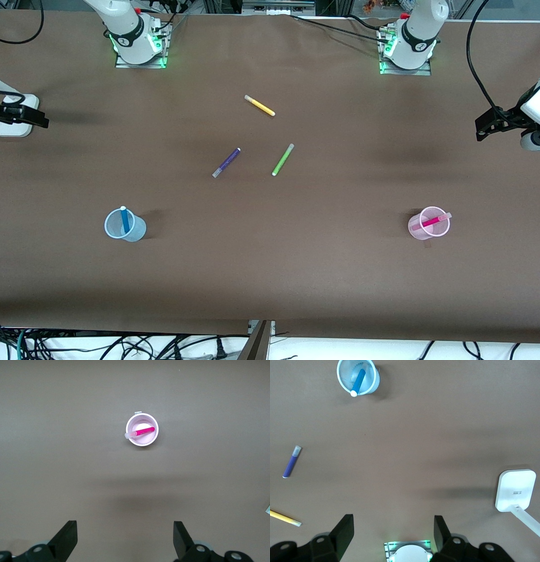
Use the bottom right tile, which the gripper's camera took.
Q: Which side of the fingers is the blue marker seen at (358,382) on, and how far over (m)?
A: 0.103 left
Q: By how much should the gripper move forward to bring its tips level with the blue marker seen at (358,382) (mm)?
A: 262
